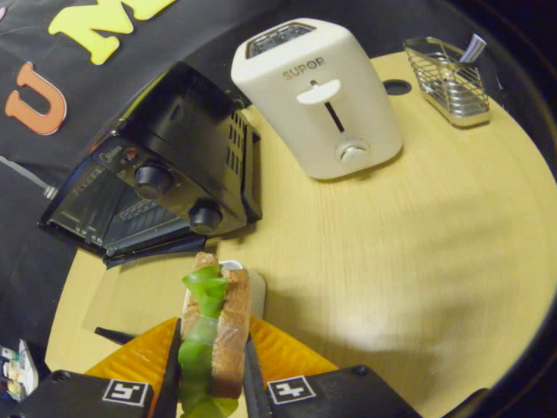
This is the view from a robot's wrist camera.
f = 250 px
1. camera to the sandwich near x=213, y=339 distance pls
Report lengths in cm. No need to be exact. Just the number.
9
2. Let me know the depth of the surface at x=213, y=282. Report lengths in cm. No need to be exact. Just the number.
11
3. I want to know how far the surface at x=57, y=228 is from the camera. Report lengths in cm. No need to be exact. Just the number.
29
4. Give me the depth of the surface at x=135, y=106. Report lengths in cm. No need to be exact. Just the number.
17
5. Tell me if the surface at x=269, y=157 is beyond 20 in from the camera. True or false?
false
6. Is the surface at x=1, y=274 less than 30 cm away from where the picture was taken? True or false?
false
